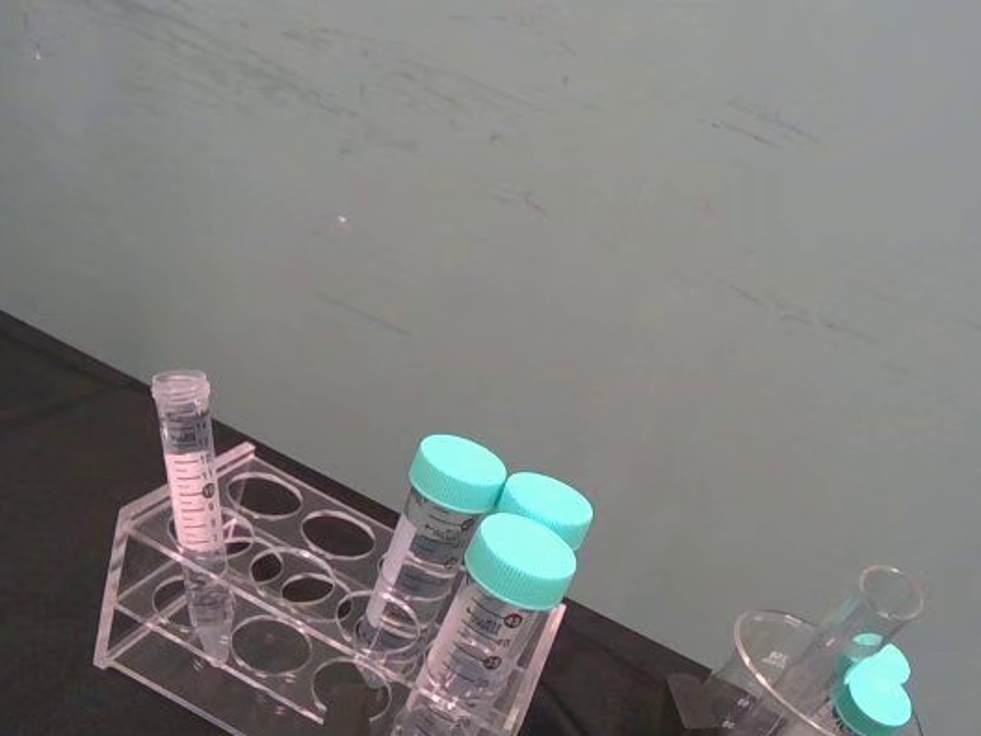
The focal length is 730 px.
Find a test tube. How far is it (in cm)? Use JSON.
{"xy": [179, 391], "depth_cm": 23.7}
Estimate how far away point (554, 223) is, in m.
0.70
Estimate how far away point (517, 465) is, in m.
0.80
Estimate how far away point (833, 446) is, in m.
0.69
